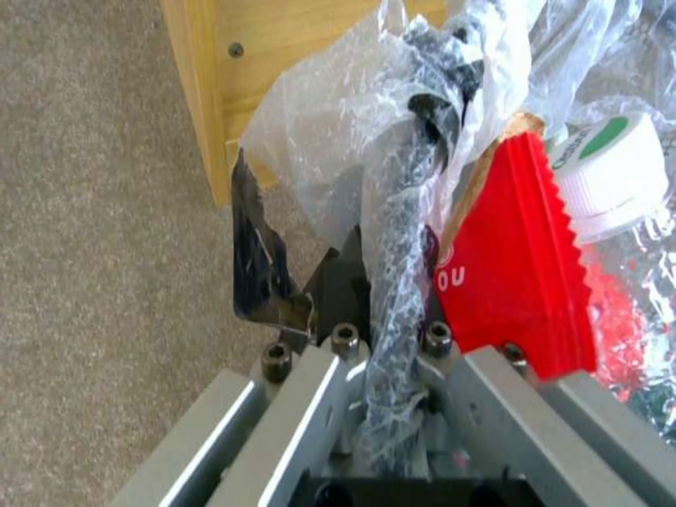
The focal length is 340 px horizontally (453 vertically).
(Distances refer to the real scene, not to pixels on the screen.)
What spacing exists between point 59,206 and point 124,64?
0.137 meters

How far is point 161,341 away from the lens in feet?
1.053

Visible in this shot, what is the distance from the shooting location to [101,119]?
35.5 cm

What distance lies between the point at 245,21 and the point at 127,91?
141 mm

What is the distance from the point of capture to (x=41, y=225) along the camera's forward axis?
31.7cm

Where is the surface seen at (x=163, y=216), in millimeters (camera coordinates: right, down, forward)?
(-176, -29, 348)

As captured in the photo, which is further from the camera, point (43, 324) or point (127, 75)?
point (127, 75)

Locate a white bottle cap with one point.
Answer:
[613, 176]

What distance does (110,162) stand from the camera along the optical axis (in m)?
0.347

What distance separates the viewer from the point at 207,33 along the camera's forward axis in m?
0.210

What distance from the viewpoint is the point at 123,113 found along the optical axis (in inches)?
14.26

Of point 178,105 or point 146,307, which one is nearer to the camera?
point 146,307

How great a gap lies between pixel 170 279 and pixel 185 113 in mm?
144

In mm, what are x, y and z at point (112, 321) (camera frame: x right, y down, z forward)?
(-207, 47, 314)

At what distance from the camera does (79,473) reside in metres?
0.281

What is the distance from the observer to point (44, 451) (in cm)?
27.8

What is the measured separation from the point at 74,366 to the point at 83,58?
0.246 m

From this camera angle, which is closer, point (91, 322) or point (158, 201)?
point (91, 322)

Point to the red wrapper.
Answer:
(515,282)
